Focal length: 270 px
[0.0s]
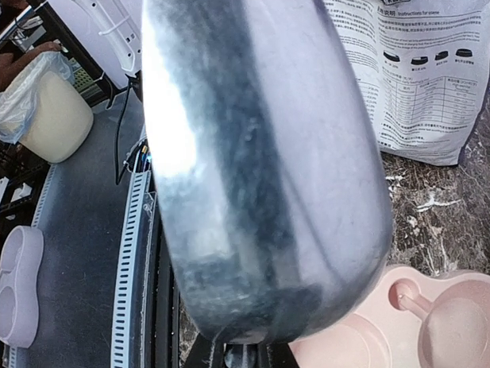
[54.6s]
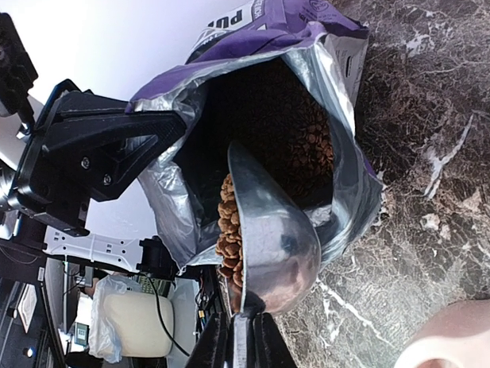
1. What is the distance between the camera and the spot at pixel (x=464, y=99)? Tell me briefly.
Estimated at 14.9 centimetres.
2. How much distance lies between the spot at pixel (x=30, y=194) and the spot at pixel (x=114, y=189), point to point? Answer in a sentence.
That's roughly 5.7 centimetres.
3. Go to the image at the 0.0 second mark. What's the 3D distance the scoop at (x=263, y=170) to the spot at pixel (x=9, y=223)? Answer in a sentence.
I'd say 94.7 centimetres.
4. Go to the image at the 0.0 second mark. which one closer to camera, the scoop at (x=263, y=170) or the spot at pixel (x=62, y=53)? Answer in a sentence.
The scoop at (x=263, y=170) is nearer the lens.
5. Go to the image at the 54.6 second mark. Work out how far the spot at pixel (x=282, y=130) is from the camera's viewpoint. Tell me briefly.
Estimated at 29.6 centimetres.
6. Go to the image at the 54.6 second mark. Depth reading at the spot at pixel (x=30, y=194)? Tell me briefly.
11.8 centimetres.
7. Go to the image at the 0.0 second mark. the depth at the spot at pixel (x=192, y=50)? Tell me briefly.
Approximately 4.9 centimetres.
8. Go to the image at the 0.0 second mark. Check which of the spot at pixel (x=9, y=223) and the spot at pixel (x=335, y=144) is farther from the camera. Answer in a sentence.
It would be the spot at pixel (x=9, y=223).
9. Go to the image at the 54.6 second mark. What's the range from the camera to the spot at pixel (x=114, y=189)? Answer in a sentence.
I'd estimate 16.3 centimetres.
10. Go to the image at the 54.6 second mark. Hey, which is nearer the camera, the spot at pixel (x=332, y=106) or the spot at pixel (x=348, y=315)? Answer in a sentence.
The spot at pixel (x=332, y=106) is closer.
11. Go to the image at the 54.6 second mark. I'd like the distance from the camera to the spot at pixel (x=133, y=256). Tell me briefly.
About 47.5 centimetres from the camera.
